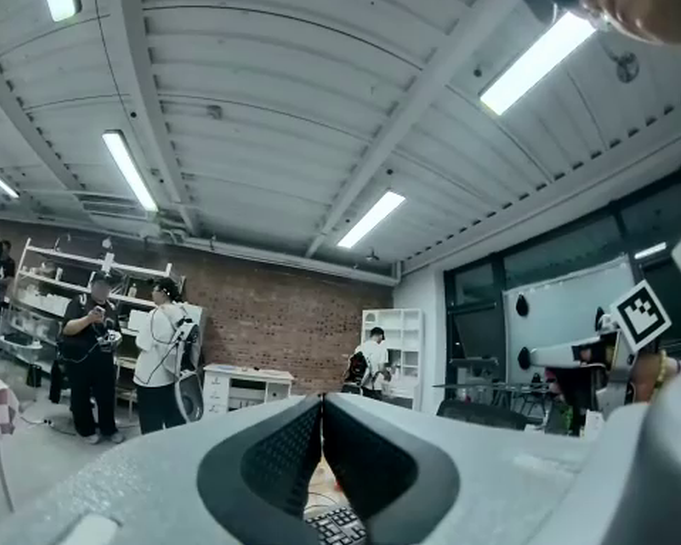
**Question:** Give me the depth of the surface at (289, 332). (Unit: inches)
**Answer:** roughly 135.0 in

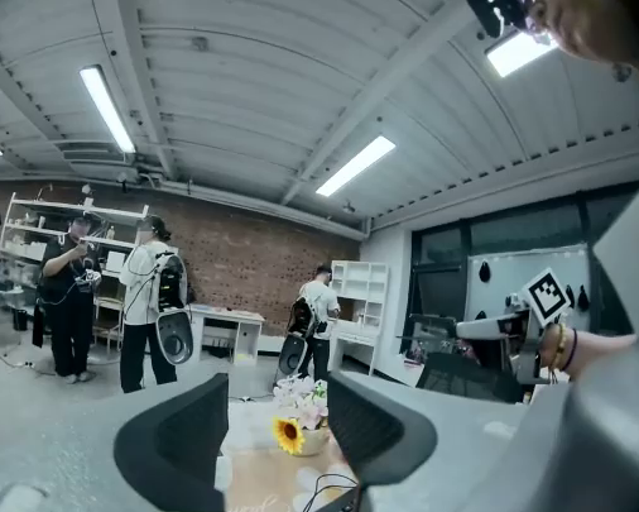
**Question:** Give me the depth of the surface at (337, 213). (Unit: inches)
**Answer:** roughly 154.7 in

